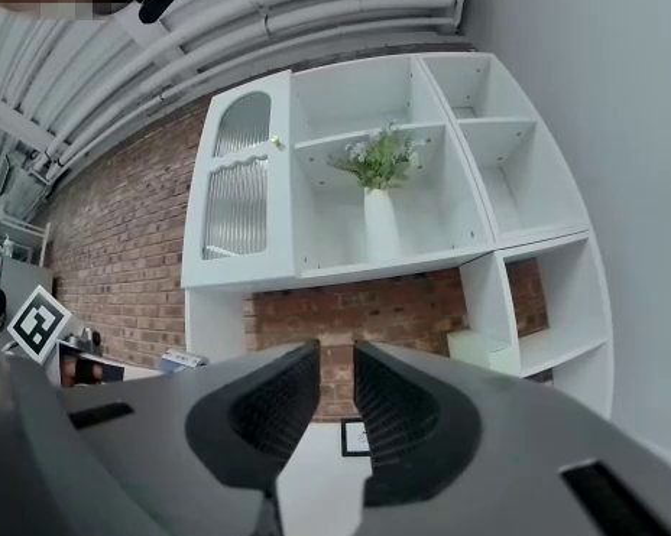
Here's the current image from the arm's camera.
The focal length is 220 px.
[INFO] viewer distance to the green plant at 378,155: 44.3 centimeters
[INFO] the pale box at 480,346 / the surface at 197,233 distance: 70.6 centimeters
[INFO] depth at the white vase at 378,226: 49.6 centimeters
[INFO] camera-nearest of the surface at 291,182 and the surface at 169,70: The surface at 291,182
[INFO] viewer distance to the surface at 155,302: 90.3 centimeters
[INFO] measured depth of the pale box at 480,346: 40.7 centimeters
[INFO] spatial distance the green plant at 378,155 to the surface at 266,268: 35.0 centimeters
[INFO] sensor-to-surface at 197,233 distance: 49.3 centimeters
